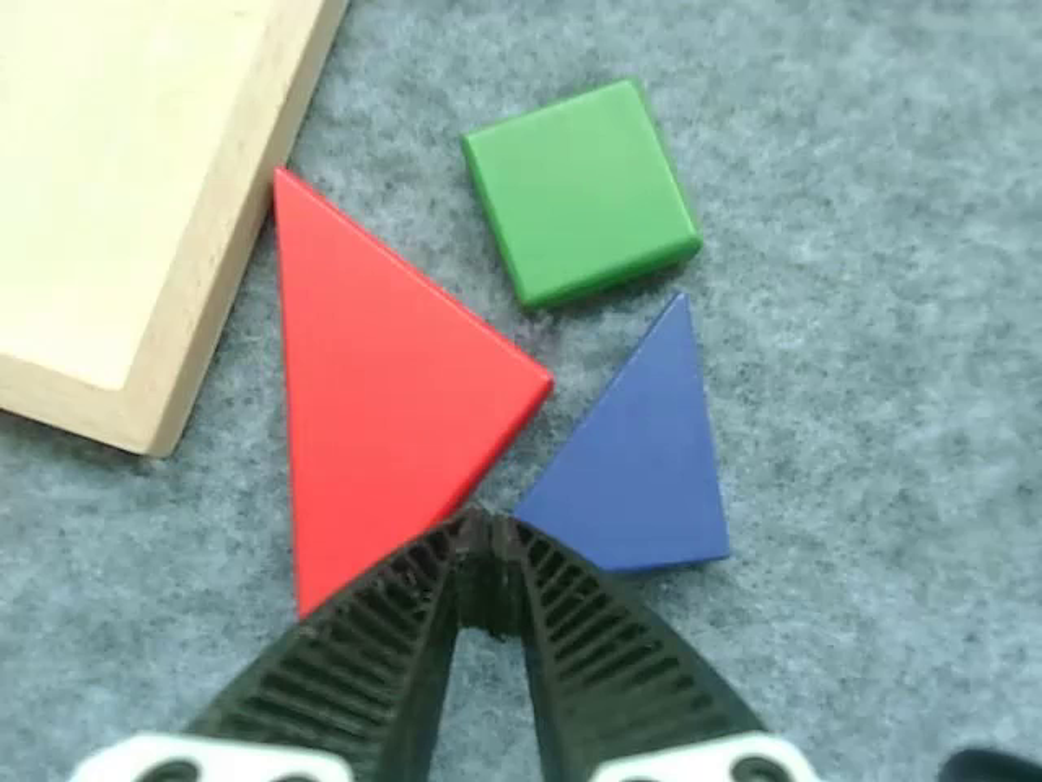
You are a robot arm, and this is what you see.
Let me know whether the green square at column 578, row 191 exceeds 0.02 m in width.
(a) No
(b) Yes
(b) Yes

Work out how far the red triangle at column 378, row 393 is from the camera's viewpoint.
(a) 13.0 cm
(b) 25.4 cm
(a) 13.0 cm

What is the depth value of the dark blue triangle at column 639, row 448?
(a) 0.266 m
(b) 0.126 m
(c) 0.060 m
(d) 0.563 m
(b) 0.126 m

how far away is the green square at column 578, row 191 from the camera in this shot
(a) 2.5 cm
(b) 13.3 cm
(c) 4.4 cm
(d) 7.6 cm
(b) 13.3 cm

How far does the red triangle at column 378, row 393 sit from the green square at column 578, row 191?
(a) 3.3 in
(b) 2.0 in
(b) 2.0 in

